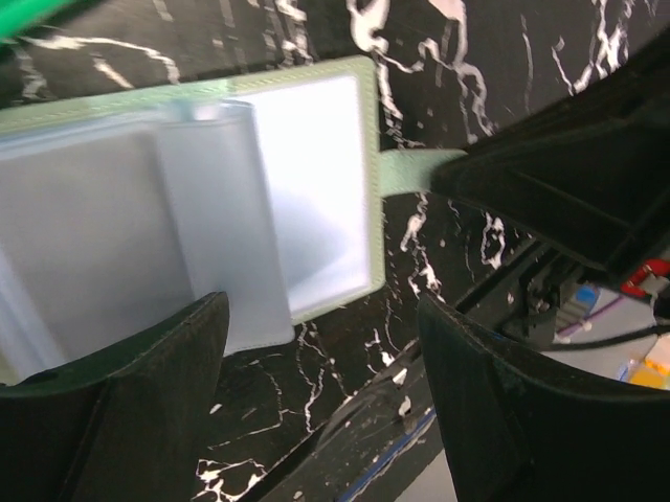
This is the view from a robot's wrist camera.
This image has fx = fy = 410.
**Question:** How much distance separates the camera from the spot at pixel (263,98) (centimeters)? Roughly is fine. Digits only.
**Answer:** 14

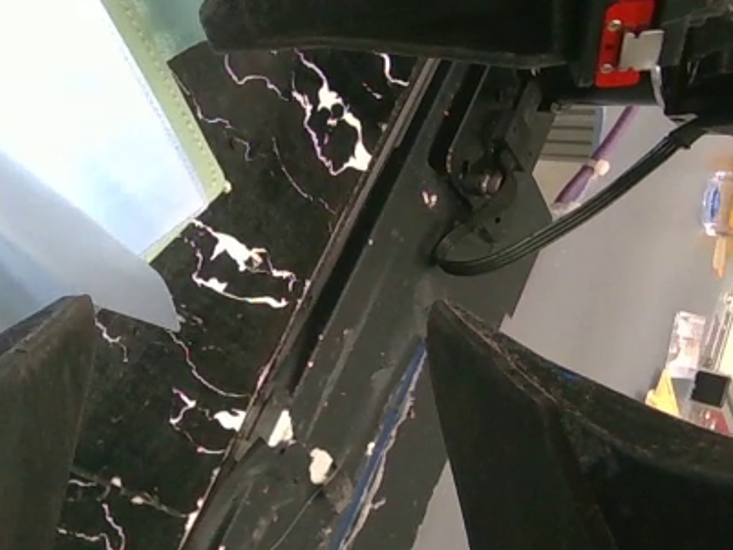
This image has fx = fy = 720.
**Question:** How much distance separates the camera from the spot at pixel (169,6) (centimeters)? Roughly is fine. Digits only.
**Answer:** 18

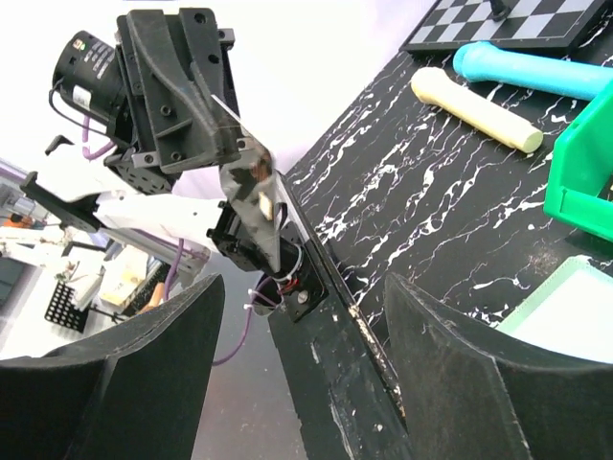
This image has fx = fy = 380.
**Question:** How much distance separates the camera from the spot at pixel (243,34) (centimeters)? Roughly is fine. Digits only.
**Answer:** 67

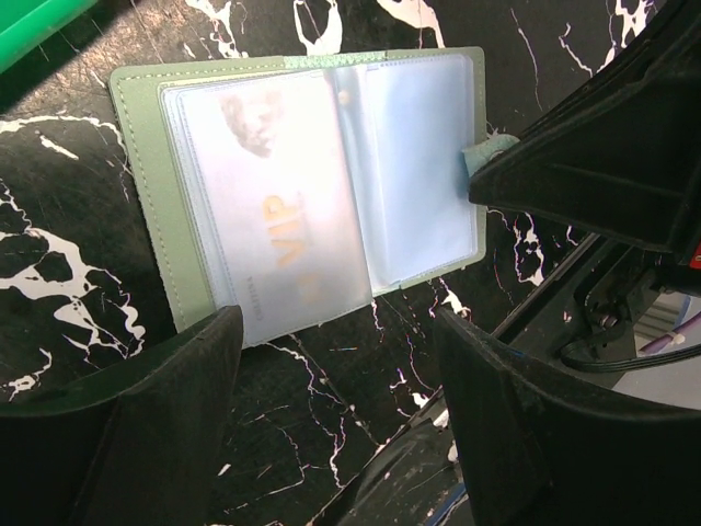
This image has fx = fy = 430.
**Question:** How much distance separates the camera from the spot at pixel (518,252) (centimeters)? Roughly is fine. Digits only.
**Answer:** 25

